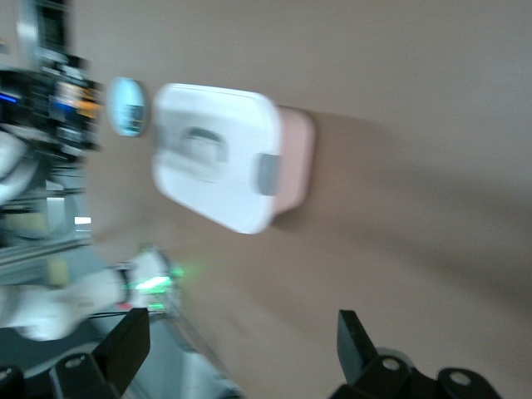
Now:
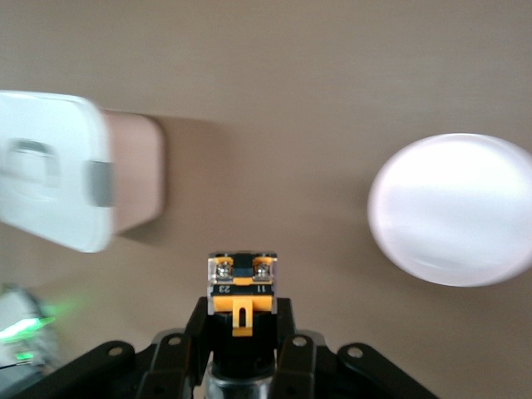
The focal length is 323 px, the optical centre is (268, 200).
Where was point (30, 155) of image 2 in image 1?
[203, 142]
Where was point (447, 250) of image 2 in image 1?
out of view
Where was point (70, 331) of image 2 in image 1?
[195, 293]
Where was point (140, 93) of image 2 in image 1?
[295, 88]
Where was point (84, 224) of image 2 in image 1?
[246, 208]
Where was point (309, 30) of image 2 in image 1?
[507, 31]
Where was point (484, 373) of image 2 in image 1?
out of view
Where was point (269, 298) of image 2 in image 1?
moved
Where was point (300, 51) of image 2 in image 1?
[490, 55]
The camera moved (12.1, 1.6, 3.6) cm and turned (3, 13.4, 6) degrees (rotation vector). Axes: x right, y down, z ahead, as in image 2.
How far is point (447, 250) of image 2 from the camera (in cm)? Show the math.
In image 1: out of view, so can't triangulate
Depth ≈ 39.4 cm
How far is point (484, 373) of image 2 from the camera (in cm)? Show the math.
In image 1: out of view, so can't triangulate
Depth ≈ 40.8 cm
